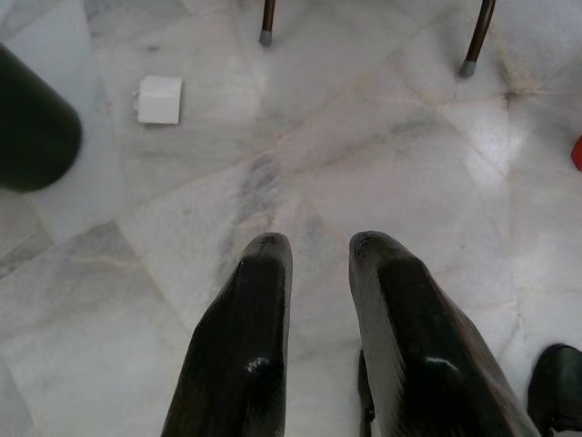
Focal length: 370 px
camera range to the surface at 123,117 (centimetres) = 79
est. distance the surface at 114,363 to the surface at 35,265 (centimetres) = 27
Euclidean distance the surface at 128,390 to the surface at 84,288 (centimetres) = 21
